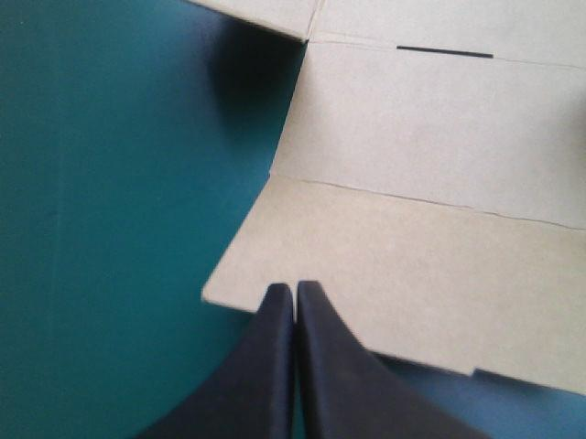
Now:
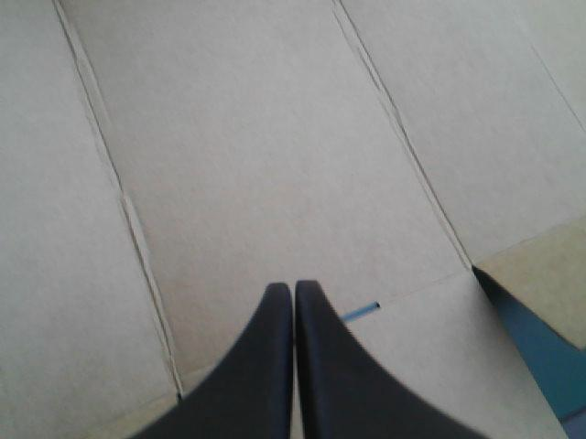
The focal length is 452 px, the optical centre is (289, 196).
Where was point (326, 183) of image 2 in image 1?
[436, 136]
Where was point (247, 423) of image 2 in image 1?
on the gripper
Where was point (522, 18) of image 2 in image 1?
out of view
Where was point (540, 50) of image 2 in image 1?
out of view
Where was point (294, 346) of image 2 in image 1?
on the gripper
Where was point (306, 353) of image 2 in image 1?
on the gripper
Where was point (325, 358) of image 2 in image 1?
on the gripper
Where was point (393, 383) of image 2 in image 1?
on the gripper
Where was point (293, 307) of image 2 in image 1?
on the gripper
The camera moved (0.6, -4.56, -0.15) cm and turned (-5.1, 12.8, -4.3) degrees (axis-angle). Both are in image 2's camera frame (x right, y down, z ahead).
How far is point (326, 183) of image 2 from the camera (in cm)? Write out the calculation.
Same point in image 1: (436, 136)
Lens distortion: small
With the camera's turn undone = (436, 136) rotated by (5.1, -12.8, 4.3) degrees = (337, 105)
Shift in y = 105 - 183 = -78 px
Pixels from centre = 105 - 196 = -91 px
Depth = (focal length * move down - pixels from centre * move ahead) / shift = (452 * (-4.56) - (-91) * (-0.15)) / (-78) = (-2061.12 - 13.65) / (-78) = -2074.77 / (-78) = 26.6 cm
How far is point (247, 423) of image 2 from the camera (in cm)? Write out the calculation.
Same point in image 1: it moves with the camera, so can't triangulate
Depth ≈ 6.1 cm
